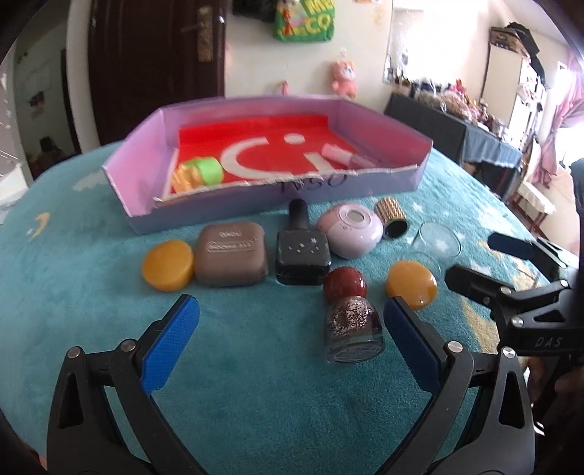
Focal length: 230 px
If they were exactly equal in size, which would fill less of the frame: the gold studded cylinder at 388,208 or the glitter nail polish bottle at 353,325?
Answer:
the gold studded cylinder
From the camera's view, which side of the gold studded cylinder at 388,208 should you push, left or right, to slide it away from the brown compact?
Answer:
left
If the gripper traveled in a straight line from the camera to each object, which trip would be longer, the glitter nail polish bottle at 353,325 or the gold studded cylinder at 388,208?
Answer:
the gold studded cylinder
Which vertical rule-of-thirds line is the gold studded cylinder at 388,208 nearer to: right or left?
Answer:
right
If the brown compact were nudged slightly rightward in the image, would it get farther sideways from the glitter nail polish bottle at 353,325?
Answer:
no
